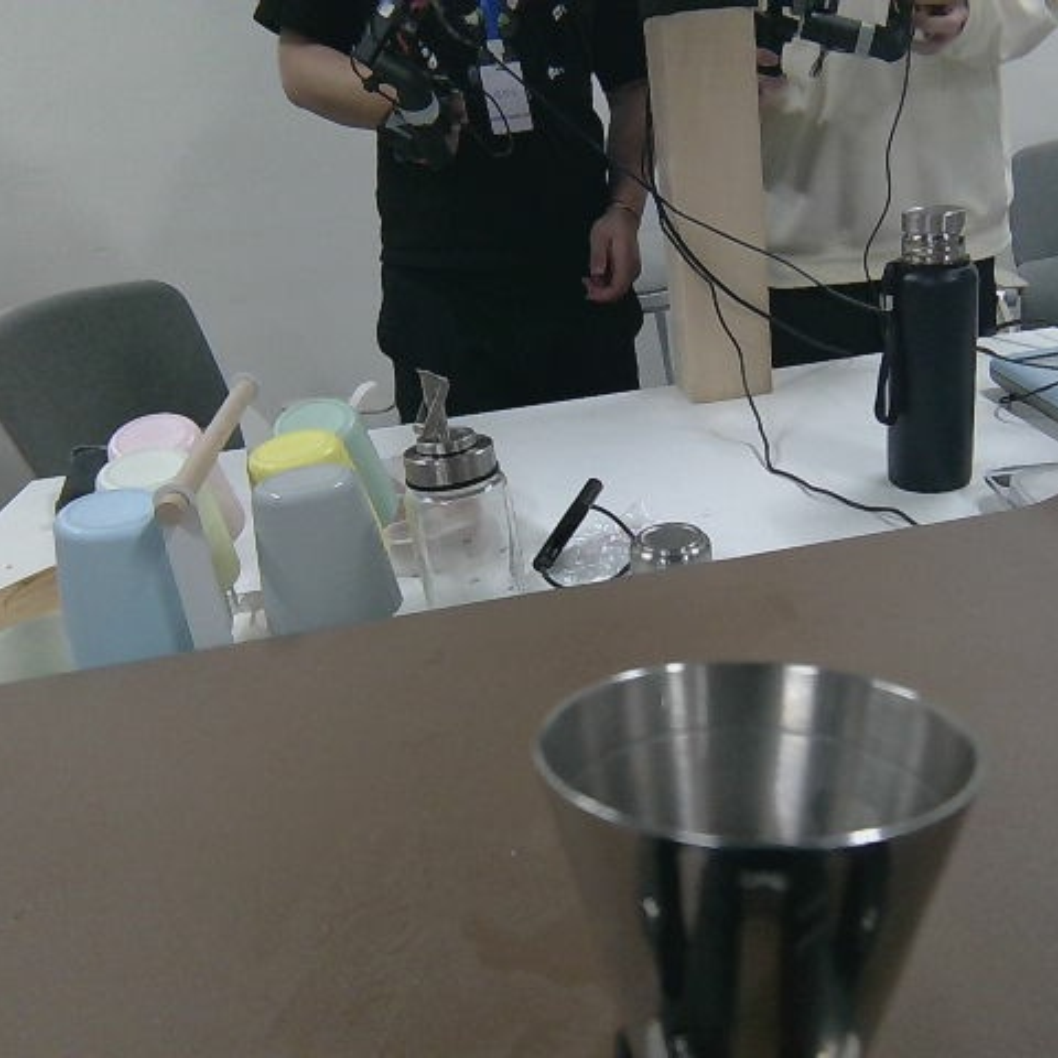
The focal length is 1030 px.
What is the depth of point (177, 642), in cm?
54.2
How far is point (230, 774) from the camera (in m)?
0.413
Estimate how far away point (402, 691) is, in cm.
45.8
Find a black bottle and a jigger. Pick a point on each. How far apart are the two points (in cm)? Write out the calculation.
Black bottle: at (929, 287), depth ≈ 78.8 cm
Jigger: at (728, 915), depth ≈ 17.0 cm
Offset across the image ≈ 32.2 cm
Depth offset = 78.8 − 17.0 = 61.8 cm
Total distance = √(offset across the image² + depth offset²) = √(32.2² + 61.8²) = 69.7 cm
